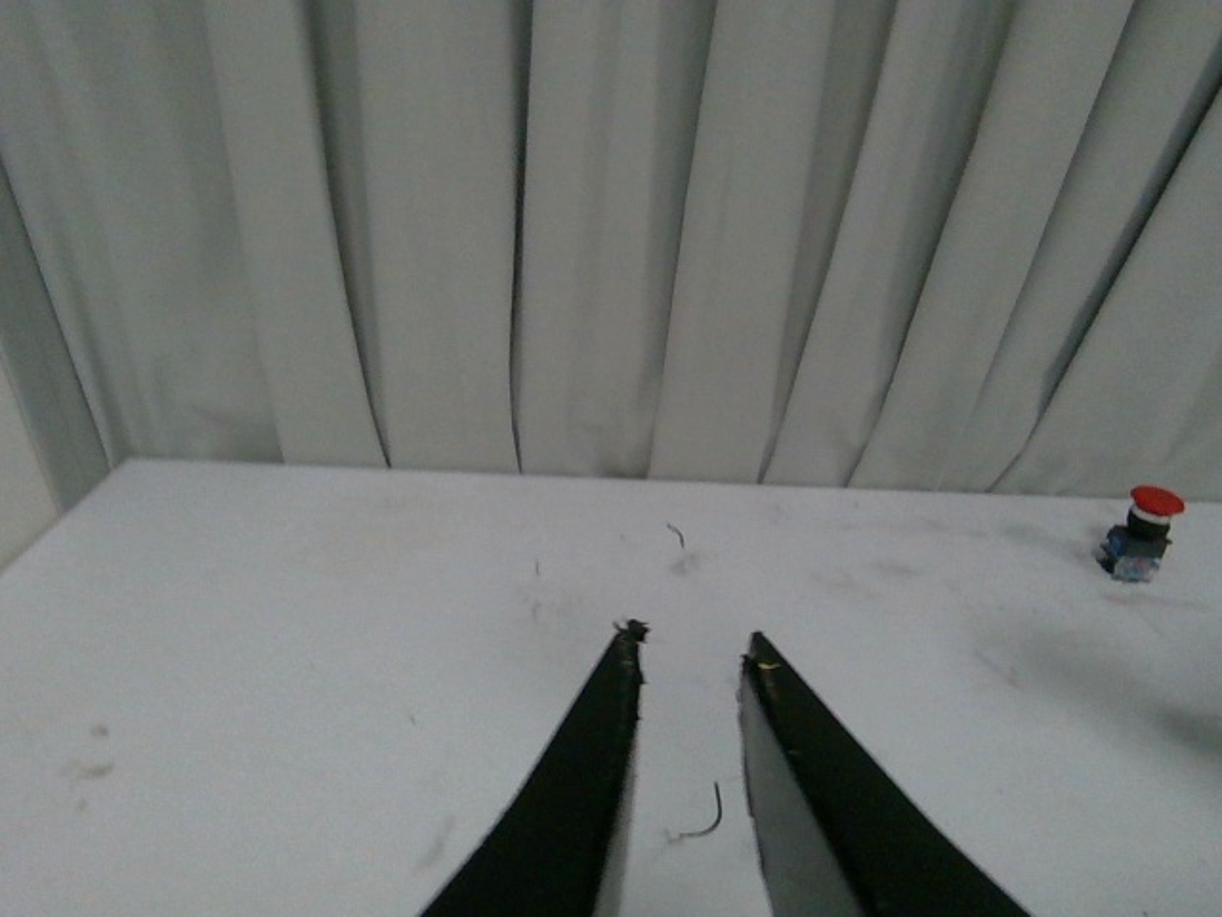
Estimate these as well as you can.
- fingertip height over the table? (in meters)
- around 0.312 meters
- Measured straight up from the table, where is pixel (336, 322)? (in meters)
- around 0.158 meters
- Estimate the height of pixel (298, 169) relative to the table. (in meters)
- around 0.275 meters
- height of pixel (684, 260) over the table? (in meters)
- around 0.222 meters
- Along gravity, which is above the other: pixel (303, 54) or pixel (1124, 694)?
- pixel (303, 54)
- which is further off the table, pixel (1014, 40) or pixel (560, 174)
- pixel (1014, 40)
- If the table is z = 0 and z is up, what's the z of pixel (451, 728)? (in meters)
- around 0.000 meters
